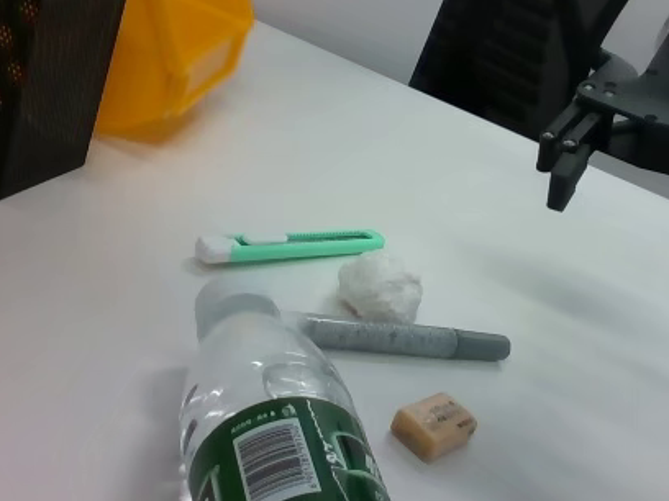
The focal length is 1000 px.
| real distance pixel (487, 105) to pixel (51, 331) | 54 inches |
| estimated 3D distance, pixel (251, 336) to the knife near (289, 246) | 6 inches |
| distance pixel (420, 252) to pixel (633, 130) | 7 inches |
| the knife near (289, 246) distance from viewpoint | 20 inches |
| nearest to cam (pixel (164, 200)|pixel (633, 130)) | pixel (633, 130) |
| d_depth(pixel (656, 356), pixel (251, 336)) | 8 inches |
